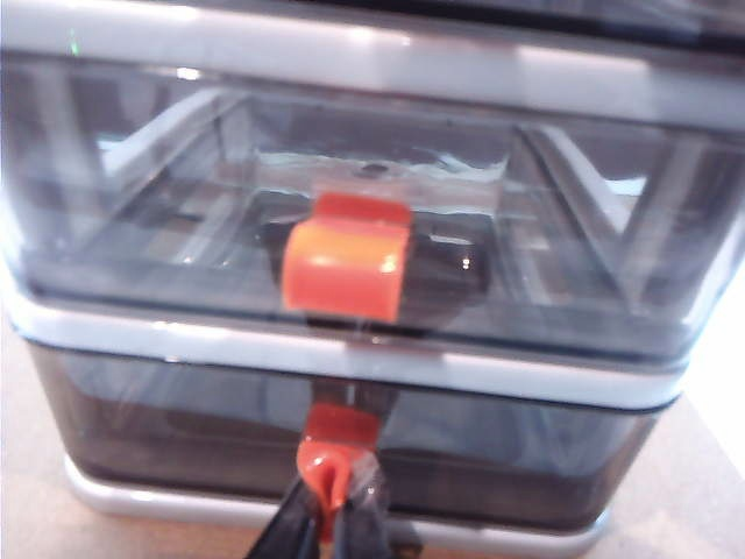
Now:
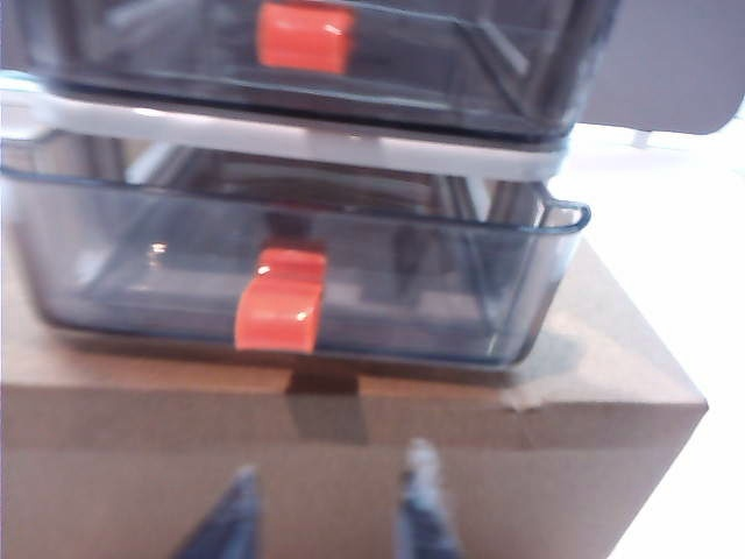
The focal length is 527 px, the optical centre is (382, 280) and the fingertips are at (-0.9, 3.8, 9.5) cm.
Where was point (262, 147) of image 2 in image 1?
[289, 362]
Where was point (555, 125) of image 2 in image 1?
[671, 339]
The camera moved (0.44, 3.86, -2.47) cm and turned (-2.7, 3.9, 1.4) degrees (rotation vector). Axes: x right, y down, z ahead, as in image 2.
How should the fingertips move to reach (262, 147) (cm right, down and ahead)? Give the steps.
In image 1: (289, 362)
Lens distortion: small
Without the rotation = (289, 362) rotated by (2.7, -3.9, -1.4) degrees = (254, 340)
Disparity in y = 340 - 147 = 193 px
Pixels from centre = 340 - 280 = 60 px
Depth = (focal length * move down - pixels from centre * move ahead) / disparity = (527 * 3.86 - 60 * (-2.47)) / 193 = (2034.22 - (-148.2)) / 193 = 2182.42 / 193 = 11.3 cm
Right of the camera = (x - centre x) * depth / focal length = (262 - 382) * 11.3 / 527 = -2.6 cm
Down from the camera = (y - centre y) * depth / focal length = (147 - 280) * 11.3 / 527 = -2.9 cm
Offset = (right, down, depth) - fingertips = (-2.6, -2.9, 11.3) - (-0.9, 3.8, 9.5) = (-1.7, -6.7, 1.8) cm
If I closed now, would that point be between the fingertips? no
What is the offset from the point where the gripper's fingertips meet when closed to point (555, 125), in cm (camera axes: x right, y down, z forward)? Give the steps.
In image 1: (671, 339)
Lens distortion: small
Without the rotation = (671, 339) rotated by (2.7, -3.9, -1.4) degrees = (626, 306)
Disparity in y = 306 - 125 = 181 px
Pixels from centre = 306 - 280 = 26 px
Depth = (focal length * move down - pixels from centre * move ahead) / disparity = (527 * 3.86 - 26 * (-2.47)) / 181 = (2034.22 - (-64.22)) / 181 = 2098.44 / 181 = 11.6 cm
Right of the camera = (x - centre x) * depth / focal length = (555 - 382) * 11.6 / 527 = 3.8 cm
Down from the camera = (y - centre y) * depth / focal length = (125 - 280) * 11.6 / 527 = -3.4 cm
Offset = (right, down, depth) - fingertips = (3.8, -3.4, 11.6) - (-0.9, 3.8, 9.5) = (4.7, -7.2, 2.1) cm
If I closed now, would that point be between the fingertips? no
